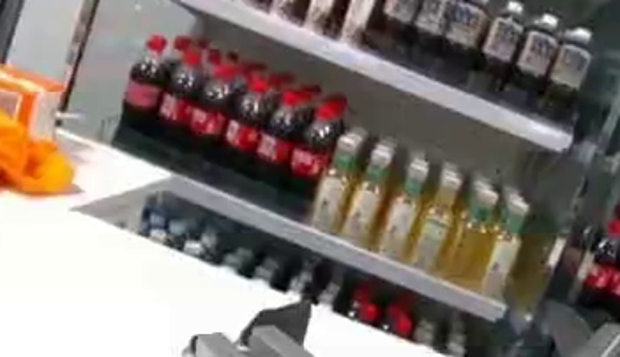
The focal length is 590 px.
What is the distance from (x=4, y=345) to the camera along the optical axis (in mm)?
421

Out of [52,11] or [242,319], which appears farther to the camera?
[52,11]

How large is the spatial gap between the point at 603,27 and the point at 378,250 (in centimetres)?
65.4

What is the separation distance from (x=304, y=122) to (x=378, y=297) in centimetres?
40.0

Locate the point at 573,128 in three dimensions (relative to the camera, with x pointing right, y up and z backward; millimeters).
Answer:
(515, 99, -1079)

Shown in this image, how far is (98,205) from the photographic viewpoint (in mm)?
757

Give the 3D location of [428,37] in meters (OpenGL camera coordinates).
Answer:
(0.237, 0.280, -1.137)

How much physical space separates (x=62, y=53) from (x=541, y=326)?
5.135 ft

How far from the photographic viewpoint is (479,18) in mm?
1111

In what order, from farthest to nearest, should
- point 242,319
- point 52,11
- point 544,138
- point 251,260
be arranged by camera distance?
point 52,11, point 251,260, point 544,138, point 242,319

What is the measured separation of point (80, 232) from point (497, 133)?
101.0cm

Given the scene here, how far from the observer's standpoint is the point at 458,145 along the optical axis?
1.39 metres

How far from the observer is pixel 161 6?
1.58 meters

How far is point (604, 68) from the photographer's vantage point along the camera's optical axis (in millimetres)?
1042

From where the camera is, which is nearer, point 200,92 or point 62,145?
point 62,145

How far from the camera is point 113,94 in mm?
1487

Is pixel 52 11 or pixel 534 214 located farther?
pixel 52 11

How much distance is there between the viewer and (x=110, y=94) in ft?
4.89

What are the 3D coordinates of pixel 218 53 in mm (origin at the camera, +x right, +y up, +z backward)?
(-195, 273, -1314)

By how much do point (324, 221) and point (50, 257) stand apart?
656 millimetres

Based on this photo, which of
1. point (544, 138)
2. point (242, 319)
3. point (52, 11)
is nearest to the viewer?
point (242, 319)

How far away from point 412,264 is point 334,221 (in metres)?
0.17

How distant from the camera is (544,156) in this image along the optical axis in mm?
1201
